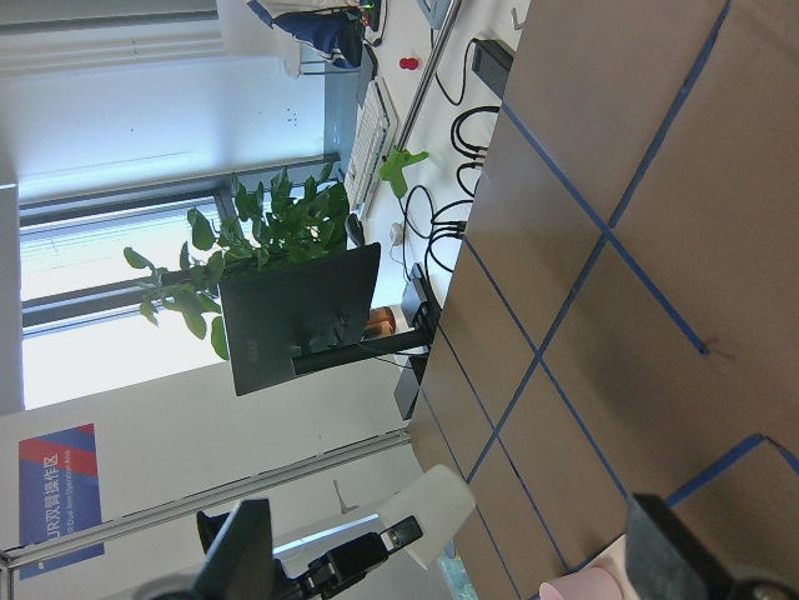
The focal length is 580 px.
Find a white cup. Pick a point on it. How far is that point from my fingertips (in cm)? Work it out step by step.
Where the fingertips would meet: at (444, 509), depth ~ 16.0 cm
White cup: at (592, 578), depth ~ 74.5 cm
Ahead = object depth - fingertip depth = 74.5 - 16.0 = 58.5 cm
Right of the fingertips ~ 23.3 cm
Down from the fingertips ~ 30.0 cm
Total distance = sqrt(ahead**2 + right**2 + down**2) = sqrt(58.5**2 + 23.3**2 + 30.0**2) = 69.8 cm
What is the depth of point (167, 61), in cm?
340.5
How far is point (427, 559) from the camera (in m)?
0.555
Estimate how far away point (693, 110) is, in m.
0.485
